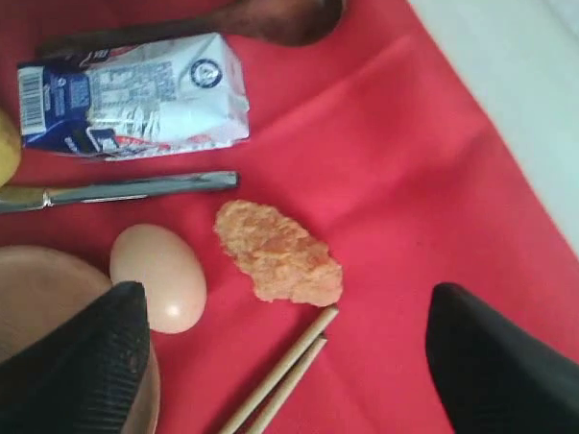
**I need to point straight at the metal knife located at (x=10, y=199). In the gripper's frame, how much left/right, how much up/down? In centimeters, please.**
15.6 centimeters to the left, 2.9 centimeters down.

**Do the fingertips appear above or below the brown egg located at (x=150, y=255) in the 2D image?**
Below.

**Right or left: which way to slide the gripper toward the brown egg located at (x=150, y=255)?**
Left.

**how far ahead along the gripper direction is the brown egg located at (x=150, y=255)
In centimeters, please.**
10.2 centimeters.

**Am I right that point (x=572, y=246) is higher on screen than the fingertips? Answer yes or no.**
Yes.

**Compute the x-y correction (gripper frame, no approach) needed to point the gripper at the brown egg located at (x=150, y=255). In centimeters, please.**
6.6 centimeters to the left, 3.8 centimeters down.

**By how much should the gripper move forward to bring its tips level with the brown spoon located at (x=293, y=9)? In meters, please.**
0.161 meters.

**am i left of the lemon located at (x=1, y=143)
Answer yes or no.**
No.

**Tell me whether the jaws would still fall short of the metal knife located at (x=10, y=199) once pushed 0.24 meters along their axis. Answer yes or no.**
No.

